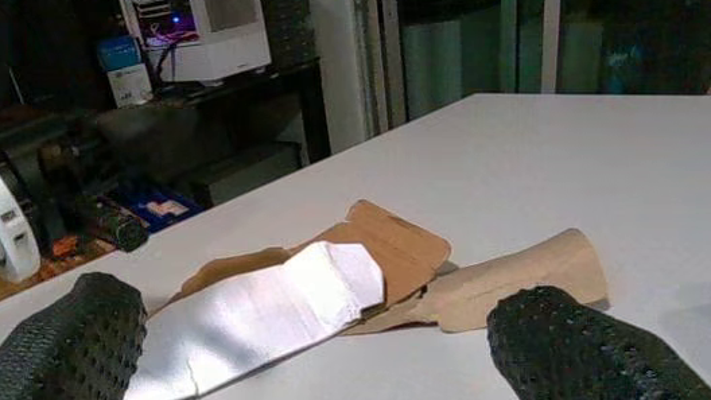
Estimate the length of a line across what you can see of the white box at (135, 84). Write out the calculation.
True span ≈ 8.7 cm
Edges: (113, 91), (148, 81)
Span in pixels = √((148 - 113)² + (91 - 81)²) = 36 px
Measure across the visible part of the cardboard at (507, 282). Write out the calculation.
True span ≈ 11.2 cm
Edges: (387, 310), (598, 262)
Span in pixels = √((598 - 387)² + (310 - 262)²) = 216 px
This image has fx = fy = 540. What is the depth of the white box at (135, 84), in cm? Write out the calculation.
Distance from the camera = focal length · true span / span in pixels = 540 · 8.7 / 36 = 130.5 cm
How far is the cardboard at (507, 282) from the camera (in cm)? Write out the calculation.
Distance from the camera = focal length · true span / span in pixels = 540 · 11.2 / 216 = 28.0 cm
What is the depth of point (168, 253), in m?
0.45
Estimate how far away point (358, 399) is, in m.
0.25
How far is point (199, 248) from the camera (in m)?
0.45
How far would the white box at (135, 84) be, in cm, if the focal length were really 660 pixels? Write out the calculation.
Distance from the camera = focal length · true span / span in pixels = 660 · 8.7 / 36 = 159.5 cm
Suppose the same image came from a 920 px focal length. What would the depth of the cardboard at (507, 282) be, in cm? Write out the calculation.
Distance from the camera = focal length · true span / span in pixels = 920 · 11.2 / 216 = 47.7 cm
